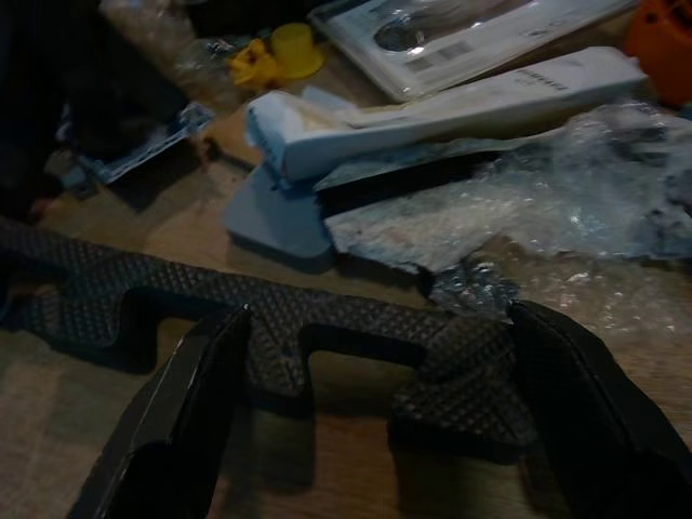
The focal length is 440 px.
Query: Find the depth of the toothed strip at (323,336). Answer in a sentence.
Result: The range from the camera to the toothed strip at (323,336) is 11.1 centimetres.
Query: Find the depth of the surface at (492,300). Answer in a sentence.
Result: The range from the camera to the surface at (492,300) is 11.7 centimetres.
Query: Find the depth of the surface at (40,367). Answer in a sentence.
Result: The range from the camera to the surface at (40,367) is 13.8 centimetres.
